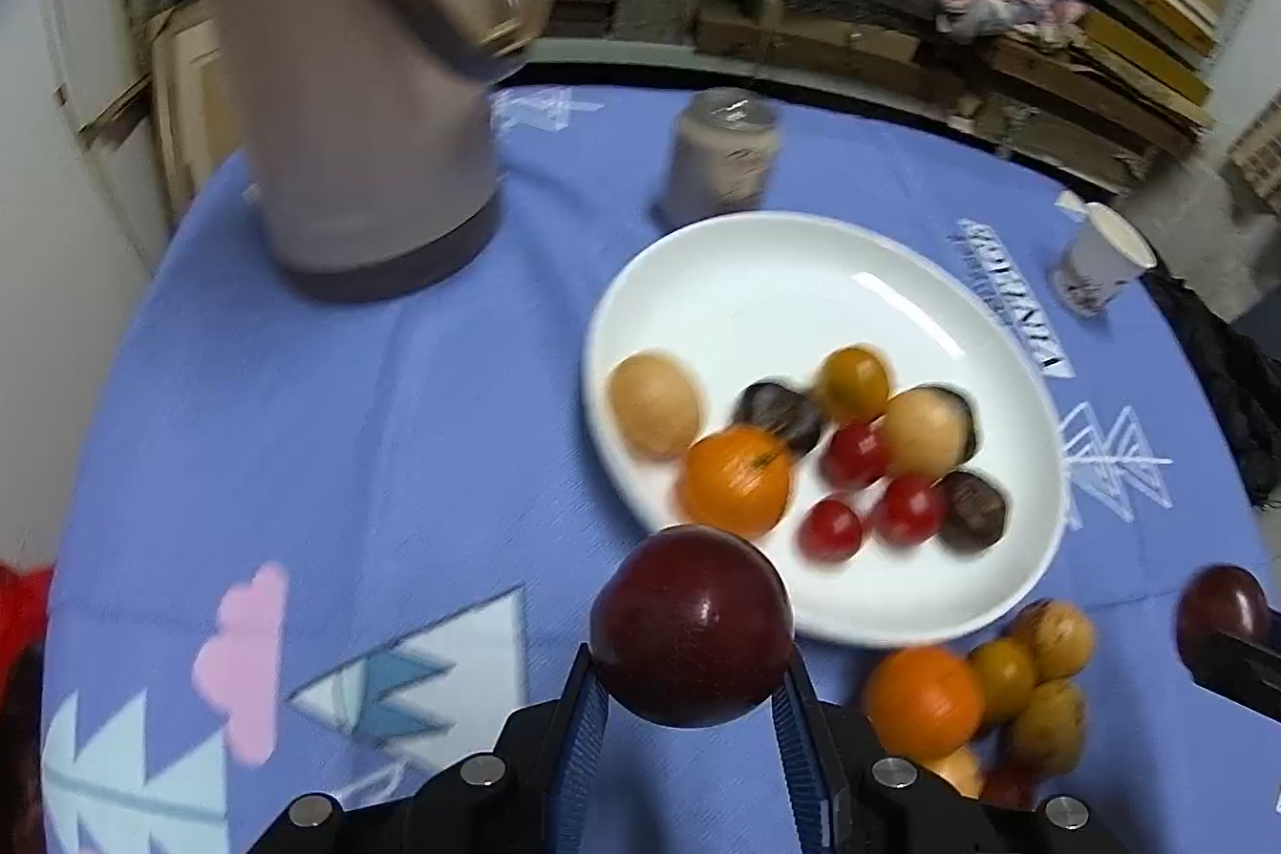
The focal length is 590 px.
required jaw opening for the dark red plum: 1.5 in
the white plate observed depth: 13.1 in
